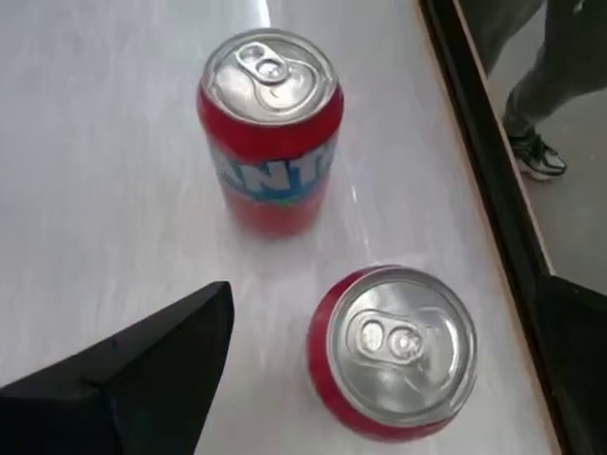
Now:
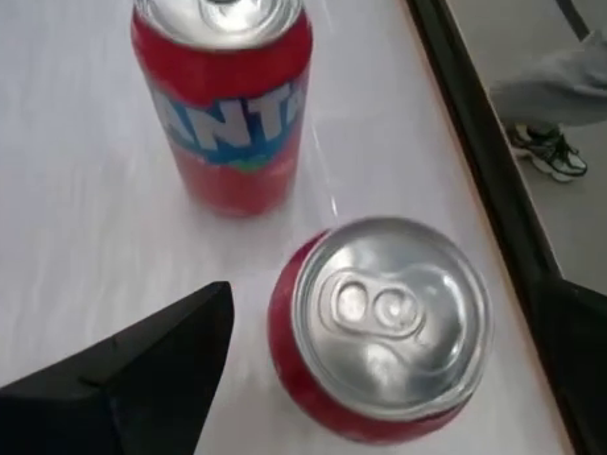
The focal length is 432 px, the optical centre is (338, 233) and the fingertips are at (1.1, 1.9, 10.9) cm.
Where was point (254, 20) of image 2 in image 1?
[297, 97]
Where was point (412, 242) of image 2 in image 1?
[421, 288]
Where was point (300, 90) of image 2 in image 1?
[332, 145]
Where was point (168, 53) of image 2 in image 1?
[227, 124]
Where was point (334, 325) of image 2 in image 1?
[357, 353]
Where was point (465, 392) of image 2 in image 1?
[456, 406]
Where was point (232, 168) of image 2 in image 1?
[274, 204]
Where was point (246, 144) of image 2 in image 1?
[285, 188]
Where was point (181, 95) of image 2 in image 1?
[235, 153]
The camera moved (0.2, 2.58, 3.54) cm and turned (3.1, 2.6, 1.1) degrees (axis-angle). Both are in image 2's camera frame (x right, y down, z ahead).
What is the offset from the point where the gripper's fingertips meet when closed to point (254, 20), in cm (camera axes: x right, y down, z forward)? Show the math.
Same point in image 1: (297, 97)
Lens distortion: small
Corrected for the turn = (297, 97) rotated by (-3.1, -2.6, -1.1) degrees = (276, 123)
Disparity in y = 123 − 20 = 103 px
Pixels from centre = 123 − 233 = -110 px
Depth = (focal length × move down − pixels from centre × move ahead) / disparity = (432 × 2.58 − (-110) × 3.54) / 103 = (1114.56 − (-389.4)) / 103 = 1503.96 / 103 = 14.6 cm
Right of the camera = (x − centre x) × depth / focal length = (254 − 338) × 14.6 / 432 = -2.8 cm
Down from the camera = (y − centre y) × depth / focal length = (20 − 233) × 14.6 / 432 = -7.2 cm
From the fingertips = (right, down, depth) − fingertips = (-2.8, -7.2, 14.6) − (1.1, 1.9, 10.9) = (-3.9, -9.1, 3.7) cm
Between the fingers? no
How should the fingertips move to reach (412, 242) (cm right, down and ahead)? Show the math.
Same point in image 1: (421, 288)
Lens distortion: small
Corrected for the turn = (421, 288) rotated by (-3.1, -2.6, -1.1) degrees = (403, 310)
Disparity in y = 310 − 242 = 68 px
Pixels from centre = 310 − 233 = 77 px
Depth = (focal length × move down − pixels from centre × move ahead) / disparity = (432 × 2.58 − 77 × 3.54) / 68 = (1114.56 − 272.58) / 68 = 841.98 / 68 = 12.4 cm
Right of the camera = (x − centre x) × depth / focal length = (412 − 338) × 12.4 / 432 = 2.1 cm
Down from the camera = (y − centre y) × depth / focal length = (242 − 233) × 12.4 / 432 = 0.3 cm
From the fingertips = (right, down, depth) − fingertips = (2.1, 0.3, 12.4) − (1.1, 1.9, 10.9) = (1.0, -1.6, 1.5) cm
Between the fingers? no
